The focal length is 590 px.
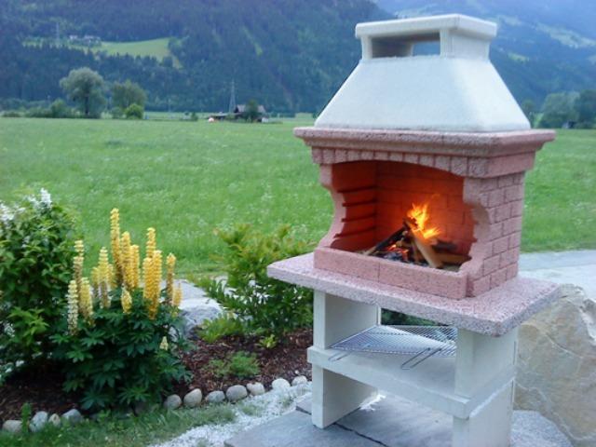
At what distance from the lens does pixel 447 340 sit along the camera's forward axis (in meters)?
4.16

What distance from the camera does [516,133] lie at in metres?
3.12

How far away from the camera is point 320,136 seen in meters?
3.62

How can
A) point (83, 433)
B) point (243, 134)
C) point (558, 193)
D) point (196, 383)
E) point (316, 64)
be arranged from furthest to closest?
point (316, 64), point (243, 134), point (558, 193), point (196, 383), point (83, 433)

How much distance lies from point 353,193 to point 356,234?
290 millimetres

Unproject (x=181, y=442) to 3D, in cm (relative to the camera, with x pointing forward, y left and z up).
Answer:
(403, 79, -149)

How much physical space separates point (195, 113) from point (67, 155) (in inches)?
1716

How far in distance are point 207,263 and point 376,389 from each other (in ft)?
15.3

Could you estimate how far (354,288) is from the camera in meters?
3.46

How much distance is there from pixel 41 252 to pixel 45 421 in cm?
120

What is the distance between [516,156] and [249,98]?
215 ft

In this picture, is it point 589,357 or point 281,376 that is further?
point 281,376

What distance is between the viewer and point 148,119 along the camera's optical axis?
50.0 m

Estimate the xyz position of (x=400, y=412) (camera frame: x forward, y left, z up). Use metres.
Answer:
(4.18, -0.73, -1.33)

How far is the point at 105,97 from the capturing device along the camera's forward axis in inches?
2448

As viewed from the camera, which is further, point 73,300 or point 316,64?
point 316,64

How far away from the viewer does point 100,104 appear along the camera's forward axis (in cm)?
6103

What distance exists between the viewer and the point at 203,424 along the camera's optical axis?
14.0 ft

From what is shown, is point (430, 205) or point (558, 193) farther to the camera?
point (558, 193)

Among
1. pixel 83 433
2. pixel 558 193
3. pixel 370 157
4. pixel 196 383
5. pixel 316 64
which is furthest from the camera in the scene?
pixel 316 64

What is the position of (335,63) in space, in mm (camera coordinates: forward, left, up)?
(64062, -4076, 17261)

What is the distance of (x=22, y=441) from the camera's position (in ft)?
13.0

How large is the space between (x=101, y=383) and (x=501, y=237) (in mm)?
2923
